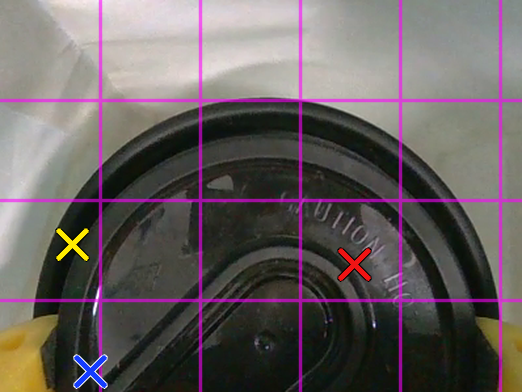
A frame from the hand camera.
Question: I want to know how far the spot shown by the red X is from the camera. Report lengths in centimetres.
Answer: 9.0 centimetres

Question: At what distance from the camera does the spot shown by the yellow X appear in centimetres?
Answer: 9.4 centimetres

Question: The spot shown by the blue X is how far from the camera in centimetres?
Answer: 8.5 centimetres

